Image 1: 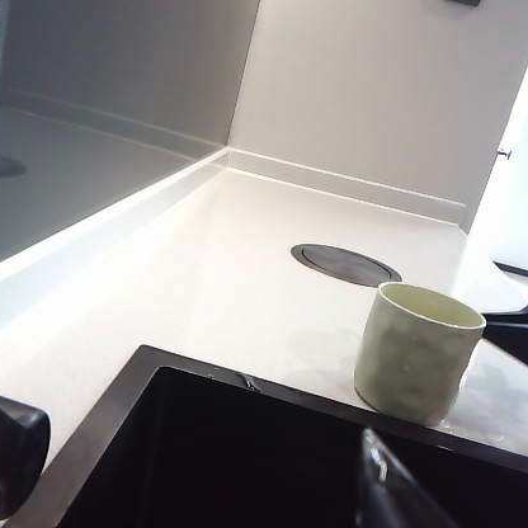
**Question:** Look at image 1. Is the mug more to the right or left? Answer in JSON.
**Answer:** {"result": "right"}

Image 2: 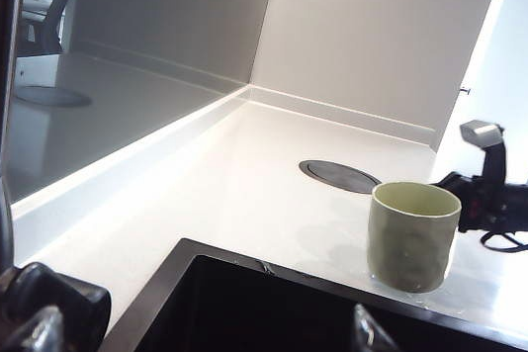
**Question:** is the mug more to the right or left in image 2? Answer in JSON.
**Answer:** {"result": "right"}

